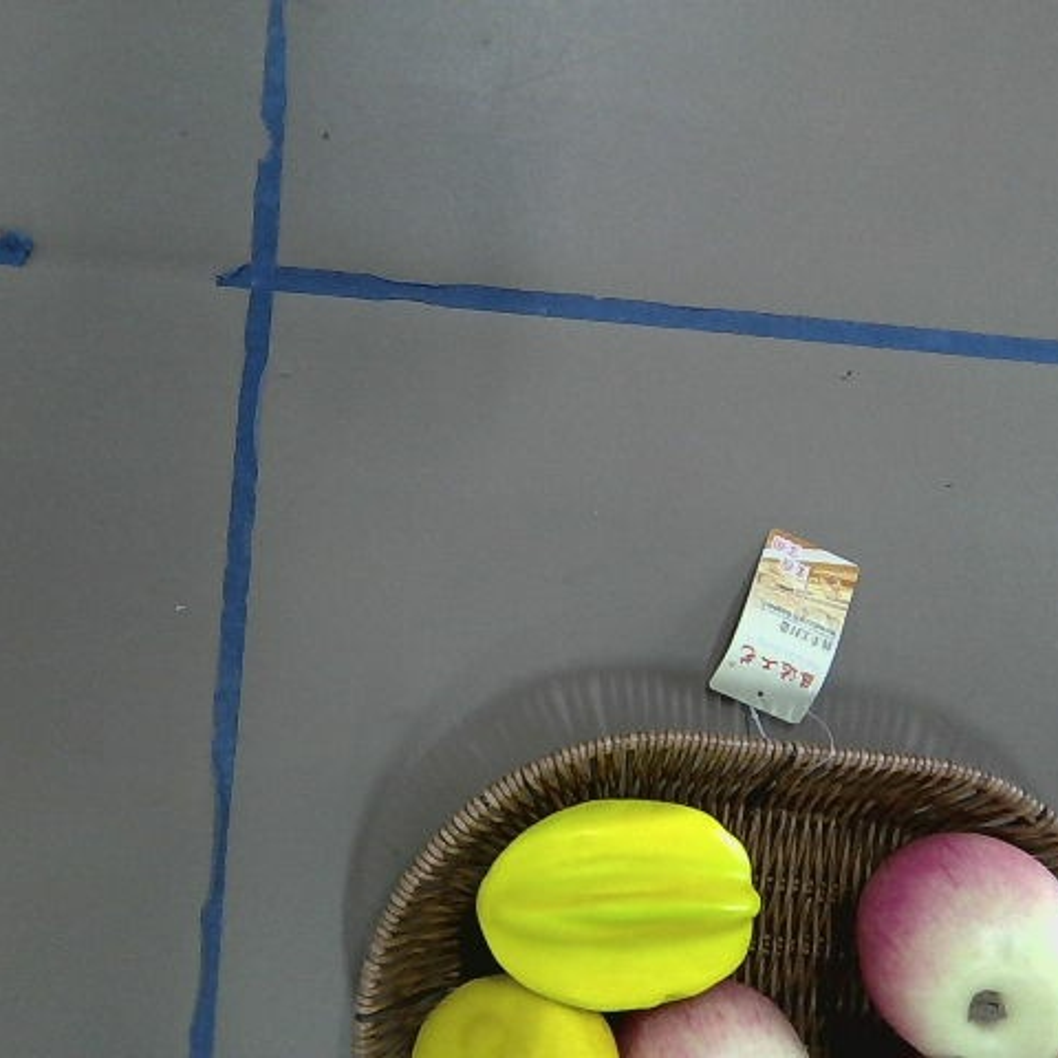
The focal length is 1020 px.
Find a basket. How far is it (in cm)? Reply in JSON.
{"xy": [816, 814], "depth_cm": 42.0}
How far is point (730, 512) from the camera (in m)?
0.424
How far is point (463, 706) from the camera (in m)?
0.417
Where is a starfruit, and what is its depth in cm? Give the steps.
Pixel: (620, 904)
Opposite edges: (488, 939), (750, 870)
Apparent size = sqrt((750 - 488)**2 + (939 - 870)**2) = 271 px
Real size ~ 9.9 cm
Distance from the camera = focal length * real size / apparent size = 1020 * 9.9 / 271 = 37.3 cm
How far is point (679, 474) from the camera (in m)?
0.421
